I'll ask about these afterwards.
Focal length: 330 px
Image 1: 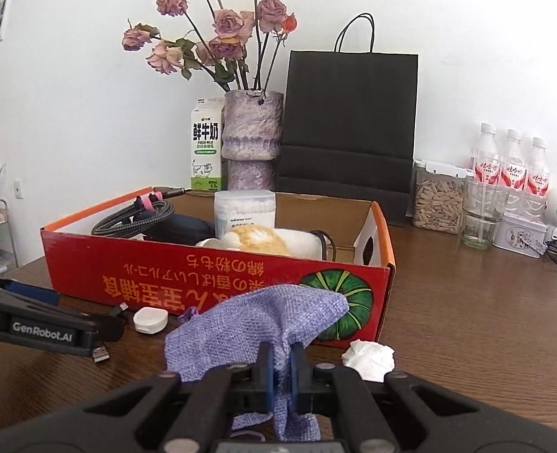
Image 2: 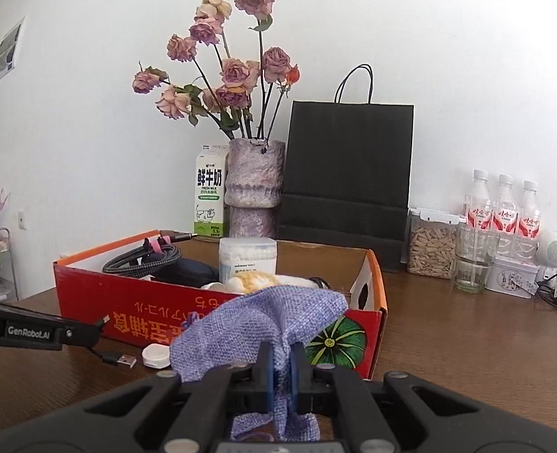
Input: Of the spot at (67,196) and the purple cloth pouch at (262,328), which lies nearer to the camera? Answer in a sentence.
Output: When the spot at (67,196) and the purple cloth pouch at (262,328) are compared by distance to the camera, the closer is the purple cloth pouch at (262,328).
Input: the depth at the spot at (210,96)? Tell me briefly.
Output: The spot at (210,96) lies at roughly 0.734m from the camera.
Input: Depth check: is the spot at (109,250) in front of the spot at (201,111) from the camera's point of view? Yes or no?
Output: Yes.
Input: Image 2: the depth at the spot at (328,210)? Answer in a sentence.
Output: The distance between the camera and the spot at (328,210) comes out to 0.660m.
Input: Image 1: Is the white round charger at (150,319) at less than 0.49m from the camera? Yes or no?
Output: Yes.
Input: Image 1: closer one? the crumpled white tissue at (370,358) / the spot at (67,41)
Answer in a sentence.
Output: The crumpled white tissue at (370,358) and the spot at (67,41) differ in depth, and the closer of them is the crumpled white tissue at (370,358).
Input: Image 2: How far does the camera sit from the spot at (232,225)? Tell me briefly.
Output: The spot at (232,225) sits 0.761m from the camera.
